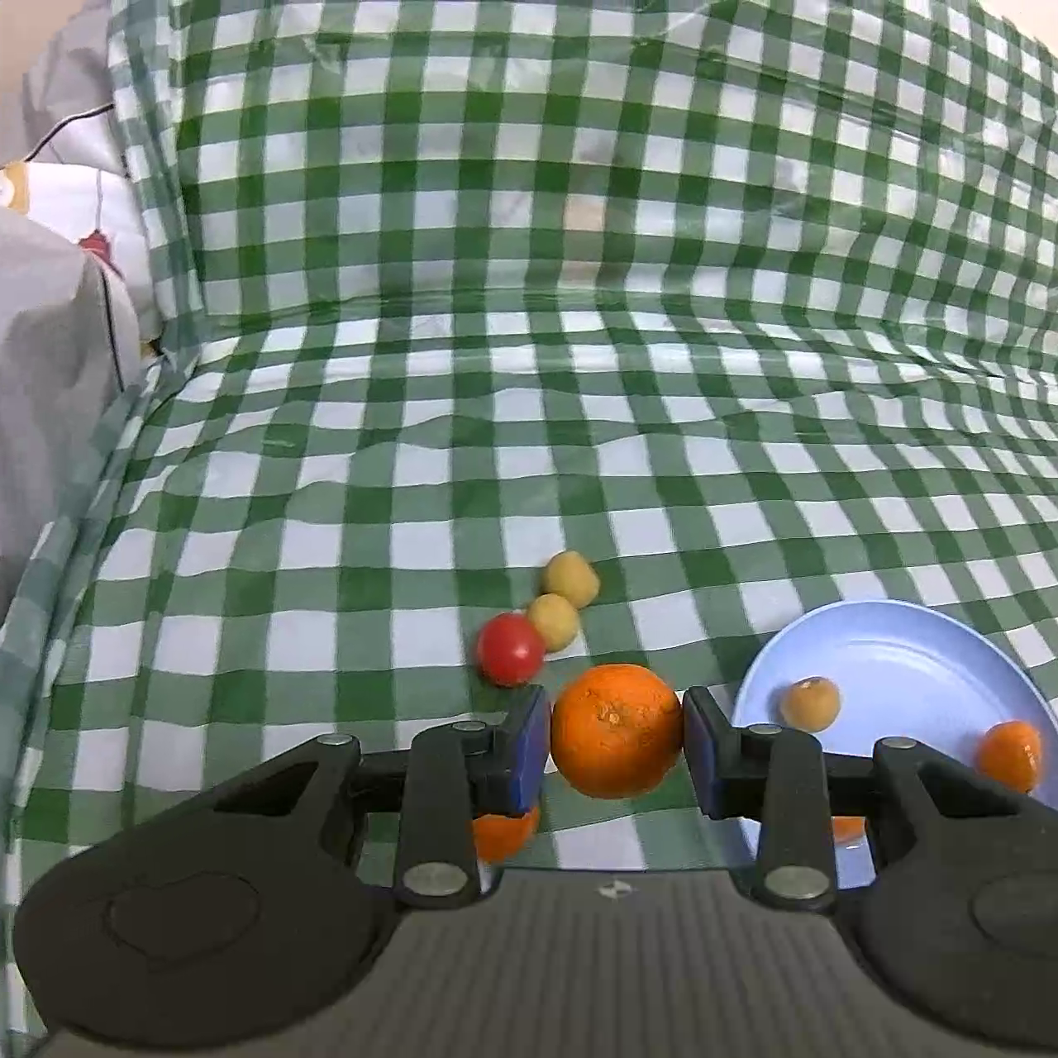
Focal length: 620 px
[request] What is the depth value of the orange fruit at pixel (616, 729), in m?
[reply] 0.133 metres
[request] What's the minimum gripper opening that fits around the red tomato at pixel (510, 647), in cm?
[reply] 3.1 centimetres
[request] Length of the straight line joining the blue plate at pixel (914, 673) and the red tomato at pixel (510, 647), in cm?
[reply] 21.3 centimetres
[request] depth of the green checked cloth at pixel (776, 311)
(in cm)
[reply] 54.8 centimetres
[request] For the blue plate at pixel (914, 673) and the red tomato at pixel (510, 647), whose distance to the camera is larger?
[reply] the blue plate
